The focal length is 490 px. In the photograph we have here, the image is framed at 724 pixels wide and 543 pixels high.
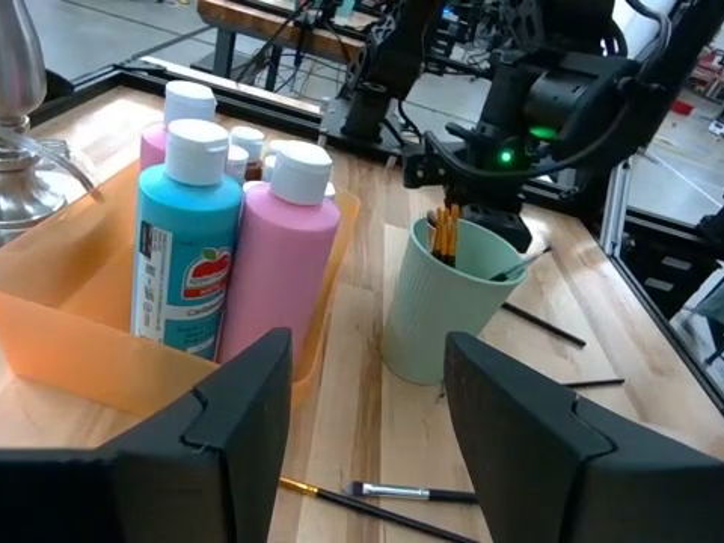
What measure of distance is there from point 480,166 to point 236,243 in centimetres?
25.4

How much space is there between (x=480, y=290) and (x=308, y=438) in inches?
5.57

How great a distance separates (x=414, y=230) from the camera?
34.6 centimetres

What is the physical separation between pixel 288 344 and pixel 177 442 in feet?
0.129

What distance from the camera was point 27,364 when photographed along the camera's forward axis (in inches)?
10.37

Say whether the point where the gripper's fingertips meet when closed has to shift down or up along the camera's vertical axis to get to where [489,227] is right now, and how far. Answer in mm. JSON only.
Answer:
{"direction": "up", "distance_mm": 55}

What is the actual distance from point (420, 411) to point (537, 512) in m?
0.288

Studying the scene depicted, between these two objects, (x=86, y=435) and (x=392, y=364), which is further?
(x=392, y=364)

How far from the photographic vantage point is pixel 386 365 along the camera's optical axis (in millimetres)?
380

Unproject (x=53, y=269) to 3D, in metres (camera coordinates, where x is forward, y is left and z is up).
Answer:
(0.309, 0.205, 0.002)

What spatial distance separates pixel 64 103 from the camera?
1.878 feet

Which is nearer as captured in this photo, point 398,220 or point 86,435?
point 86,435

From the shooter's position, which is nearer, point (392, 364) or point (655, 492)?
point (655, 492)

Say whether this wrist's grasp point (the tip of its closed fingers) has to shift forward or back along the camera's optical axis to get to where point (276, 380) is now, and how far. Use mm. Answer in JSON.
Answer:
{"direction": "back", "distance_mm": 24}

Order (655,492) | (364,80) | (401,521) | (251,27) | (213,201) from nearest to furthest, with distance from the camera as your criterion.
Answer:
(655,492) → (213,201) → (401,521) → (364,80) → (251,27)

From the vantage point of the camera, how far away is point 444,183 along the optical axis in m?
0.454

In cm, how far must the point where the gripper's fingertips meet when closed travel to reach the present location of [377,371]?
26.8

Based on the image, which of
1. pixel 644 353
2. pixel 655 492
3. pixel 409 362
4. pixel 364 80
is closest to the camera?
pixel 655 492

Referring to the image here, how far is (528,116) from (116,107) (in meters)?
0.530

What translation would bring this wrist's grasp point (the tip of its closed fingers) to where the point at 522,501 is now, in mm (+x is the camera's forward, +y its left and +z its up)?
(-35, -22, -15)

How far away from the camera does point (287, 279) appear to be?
259 millimetres

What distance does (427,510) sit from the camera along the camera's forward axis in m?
0.288

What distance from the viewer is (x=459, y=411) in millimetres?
97

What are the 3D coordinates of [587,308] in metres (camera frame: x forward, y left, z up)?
(0.555, -0.247, -0.041)

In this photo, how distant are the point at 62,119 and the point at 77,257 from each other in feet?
1.055

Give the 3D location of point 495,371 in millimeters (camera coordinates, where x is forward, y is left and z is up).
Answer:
(86, -23, -17)

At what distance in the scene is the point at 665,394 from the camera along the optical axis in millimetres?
460
